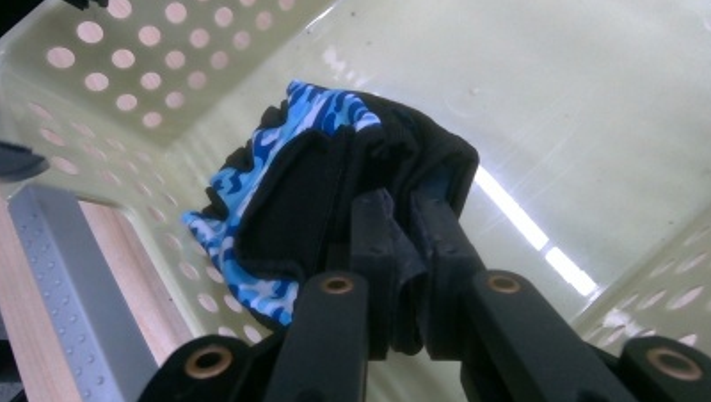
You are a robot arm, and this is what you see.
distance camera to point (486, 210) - 15.9 centimeters.
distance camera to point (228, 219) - 15.3 centimeters.
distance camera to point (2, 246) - 22.6 centimeters.
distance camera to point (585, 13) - 17.2 centimeters.
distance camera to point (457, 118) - 17.4 centimeters.
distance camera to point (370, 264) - 7.1 centimeters.
